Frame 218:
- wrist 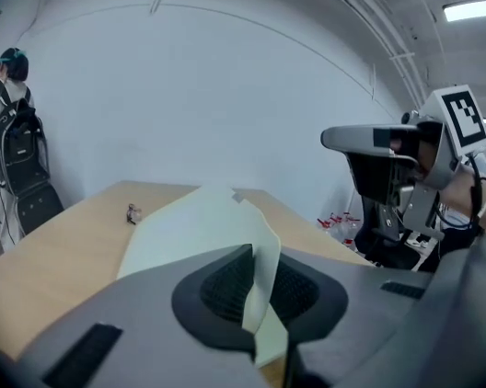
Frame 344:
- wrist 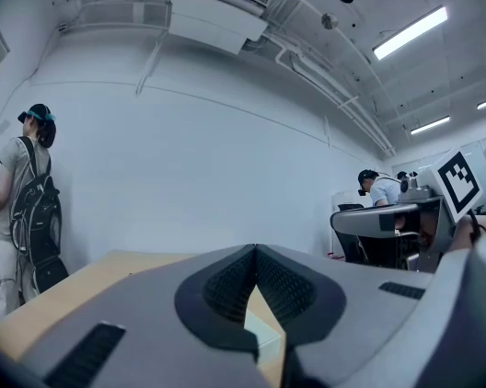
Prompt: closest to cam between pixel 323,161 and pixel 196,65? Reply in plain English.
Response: That's pixel 196,65.

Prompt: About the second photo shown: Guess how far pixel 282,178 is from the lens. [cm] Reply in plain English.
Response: It's about 150.5 cm away.

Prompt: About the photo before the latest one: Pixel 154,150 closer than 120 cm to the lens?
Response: Yep

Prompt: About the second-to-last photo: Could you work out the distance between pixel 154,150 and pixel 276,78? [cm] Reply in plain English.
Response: ~107.7 cm

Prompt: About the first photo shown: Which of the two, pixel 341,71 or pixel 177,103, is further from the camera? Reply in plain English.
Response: It's pixel 341,71.

